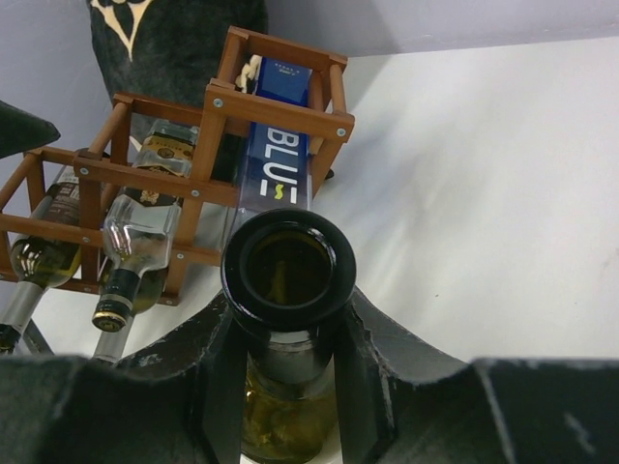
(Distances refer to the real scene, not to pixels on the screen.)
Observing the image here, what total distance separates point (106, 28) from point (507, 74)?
54.4 centimetres

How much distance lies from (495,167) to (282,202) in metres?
0.263

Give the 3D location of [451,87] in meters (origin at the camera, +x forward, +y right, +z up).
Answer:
(0.584, 0.196, 0.200)

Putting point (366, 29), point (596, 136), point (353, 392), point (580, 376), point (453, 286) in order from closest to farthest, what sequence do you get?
point (580, 376) → point (353, 392) → point (453, 286) → point (596, 136) → point (366, 29)

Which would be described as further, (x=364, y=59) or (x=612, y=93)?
(x=364, y=59)

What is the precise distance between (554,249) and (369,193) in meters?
0.215

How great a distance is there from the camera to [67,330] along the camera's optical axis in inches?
25.41

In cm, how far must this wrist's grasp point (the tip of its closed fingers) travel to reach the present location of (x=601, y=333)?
28.3

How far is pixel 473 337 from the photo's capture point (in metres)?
0.354

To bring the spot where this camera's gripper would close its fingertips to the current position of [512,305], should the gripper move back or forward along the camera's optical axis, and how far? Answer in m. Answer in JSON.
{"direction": "forward", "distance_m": 0.207}

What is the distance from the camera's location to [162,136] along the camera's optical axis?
1.599 ft

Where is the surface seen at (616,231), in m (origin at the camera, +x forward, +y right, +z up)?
(0.357, 0.258, 0.000)

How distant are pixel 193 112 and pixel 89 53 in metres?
0.426

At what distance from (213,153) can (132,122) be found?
0.186 metres

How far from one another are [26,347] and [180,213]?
468 mm

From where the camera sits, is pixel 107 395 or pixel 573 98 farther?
pixel 573 98

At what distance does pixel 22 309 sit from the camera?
430 millimetres

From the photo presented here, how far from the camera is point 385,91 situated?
0.653m

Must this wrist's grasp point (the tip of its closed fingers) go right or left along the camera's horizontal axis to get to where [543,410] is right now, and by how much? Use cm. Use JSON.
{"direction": "right", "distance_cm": 2.4}

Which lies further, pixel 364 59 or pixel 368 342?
pixel 364 59

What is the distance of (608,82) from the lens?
461mm

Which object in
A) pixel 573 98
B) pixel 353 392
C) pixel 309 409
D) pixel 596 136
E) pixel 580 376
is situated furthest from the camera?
pixel 573 98

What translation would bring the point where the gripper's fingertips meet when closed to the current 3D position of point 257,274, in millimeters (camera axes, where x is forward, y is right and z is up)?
(-48, -6, 7)

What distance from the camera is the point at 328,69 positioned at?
43.0 cm

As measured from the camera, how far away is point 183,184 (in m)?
0.395

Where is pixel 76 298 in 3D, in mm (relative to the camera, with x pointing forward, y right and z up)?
(692, -395, -112)

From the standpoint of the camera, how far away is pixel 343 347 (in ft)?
0.324
